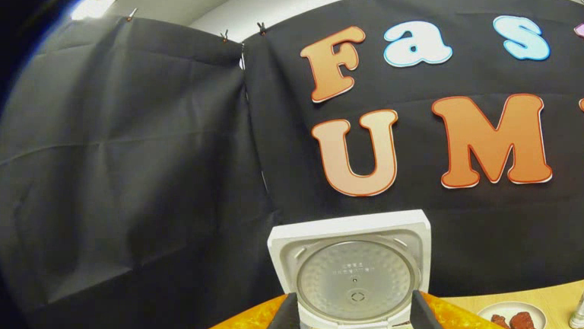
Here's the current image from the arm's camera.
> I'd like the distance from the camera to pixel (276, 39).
1044mm
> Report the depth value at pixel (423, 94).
656mm
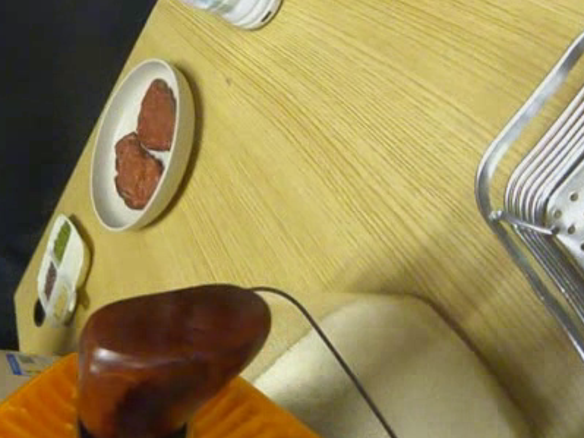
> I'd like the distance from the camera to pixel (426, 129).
273mm
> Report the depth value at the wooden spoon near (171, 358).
79mm
